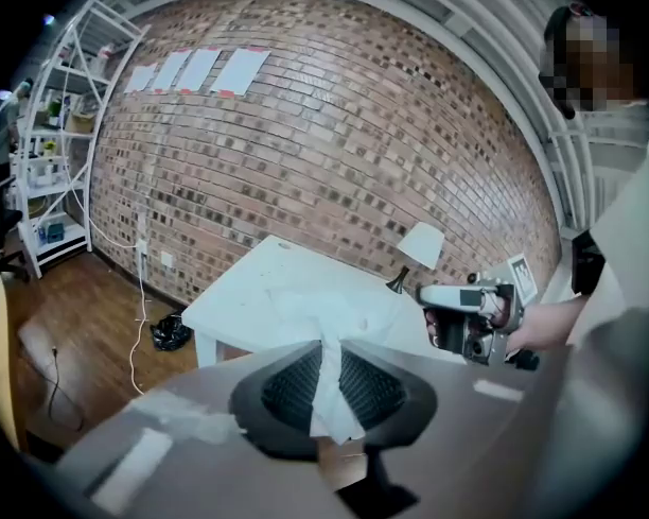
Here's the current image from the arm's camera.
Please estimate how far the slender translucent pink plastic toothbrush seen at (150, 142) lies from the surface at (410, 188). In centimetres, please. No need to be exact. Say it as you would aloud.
No slender translucent pink plastic toothbrush in view.

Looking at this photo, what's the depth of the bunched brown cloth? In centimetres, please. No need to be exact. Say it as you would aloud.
Bunched brown cloth not found.

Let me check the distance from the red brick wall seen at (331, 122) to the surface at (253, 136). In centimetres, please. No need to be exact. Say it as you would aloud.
Thirty-six centimetres.

